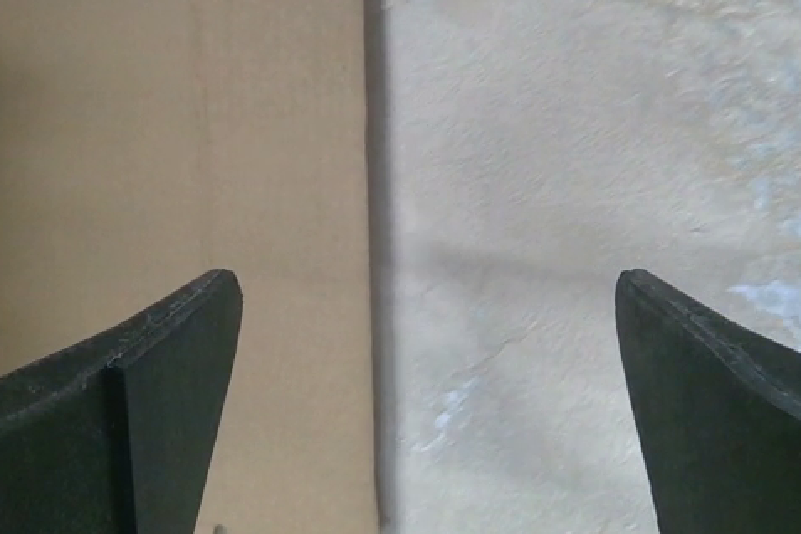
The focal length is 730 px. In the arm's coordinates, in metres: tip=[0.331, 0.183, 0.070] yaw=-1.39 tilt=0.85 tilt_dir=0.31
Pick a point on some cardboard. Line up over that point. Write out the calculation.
Cardboard: pixel (36, 123)
Where the gripper would land: (459, 252)
Error right in the picture ≈ -0.130 m
Error up in the picture ≈ 0.038 m
Picture right, in the arm's axes = (cos(yaw), sin(yaw)) = (cos(-1.39), sin(-1.39)) = (0.180, -0.984)
Picture up, in the arm's axes = (-sin(yaw), cos(yaw)) = (0.984, 0.180)
Move = error right × picture right + error up × picture up = -0.130 × (0.180, -0.984) + 0.038 × (0.984, 0.180) = (0.014, 0.135) m
Target = tip + move = (0.331, 0.183) + (0.014, 0.135) = (0.345, 0.318) m
Distance to move = √(0.014² + 0.135²) = 0.136 m
Already lined up (within 0.02 m)? 0.136 ≥ 0.02, so no
